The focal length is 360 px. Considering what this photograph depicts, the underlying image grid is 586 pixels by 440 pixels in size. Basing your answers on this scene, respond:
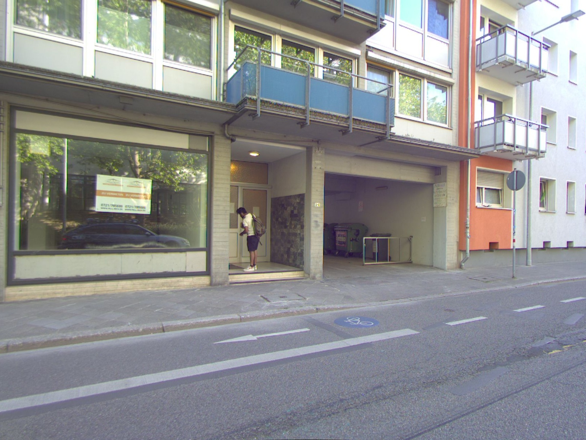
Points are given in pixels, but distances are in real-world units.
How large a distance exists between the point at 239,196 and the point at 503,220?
9.77 m

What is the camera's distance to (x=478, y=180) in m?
12.9

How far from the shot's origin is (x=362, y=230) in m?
15.4

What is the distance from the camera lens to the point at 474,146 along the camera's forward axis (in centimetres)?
1216

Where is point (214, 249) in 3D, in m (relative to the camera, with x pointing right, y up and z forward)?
(-1.78, -0.65, 8.26)

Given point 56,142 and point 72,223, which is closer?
point 56,142

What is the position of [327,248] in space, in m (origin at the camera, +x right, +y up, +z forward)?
(1.70, -1.31, 17.54)

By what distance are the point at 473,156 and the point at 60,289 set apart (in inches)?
488

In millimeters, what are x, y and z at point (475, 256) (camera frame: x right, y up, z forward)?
(6575, -1262, 12687)

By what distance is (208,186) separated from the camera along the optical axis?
8.27 m

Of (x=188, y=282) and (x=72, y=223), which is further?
(x=72, y=223)

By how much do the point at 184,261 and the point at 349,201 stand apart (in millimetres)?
10287

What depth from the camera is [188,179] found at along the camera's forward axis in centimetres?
975

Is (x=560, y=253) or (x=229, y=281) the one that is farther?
(x=560, y=253)

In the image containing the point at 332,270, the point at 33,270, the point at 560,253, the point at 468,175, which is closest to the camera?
the point at 33,270

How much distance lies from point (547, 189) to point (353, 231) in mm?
8459

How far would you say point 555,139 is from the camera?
14.9 meters

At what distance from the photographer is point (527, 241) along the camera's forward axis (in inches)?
548

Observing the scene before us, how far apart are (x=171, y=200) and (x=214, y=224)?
4.80 metres

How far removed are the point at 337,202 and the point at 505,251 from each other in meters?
7.55

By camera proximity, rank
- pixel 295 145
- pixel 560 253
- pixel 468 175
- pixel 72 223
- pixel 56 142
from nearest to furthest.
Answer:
pixel 56 142, pixel 295 145, pixel 468 175, pixel 560 253, pixel 72 223

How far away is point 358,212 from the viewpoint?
16225mm

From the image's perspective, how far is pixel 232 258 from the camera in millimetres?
11045
